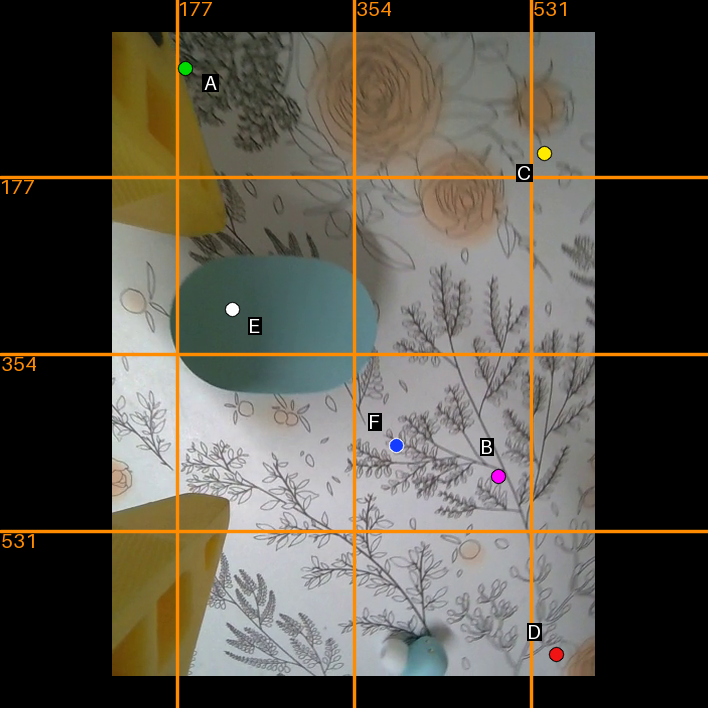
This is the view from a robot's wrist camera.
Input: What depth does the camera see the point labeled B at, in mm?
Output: 156 mm
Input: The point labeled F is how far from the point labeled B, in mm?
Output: 44 mm
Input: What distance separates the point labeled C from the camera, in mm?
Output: 132 mm
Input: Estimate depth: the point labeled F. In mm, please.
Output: 149 mm
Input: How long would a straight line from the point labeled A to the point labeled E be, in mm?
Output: 77 mm
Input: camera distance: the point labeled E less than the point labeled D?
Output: yes
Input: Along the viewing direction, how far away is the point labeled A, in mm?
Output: 118 mm
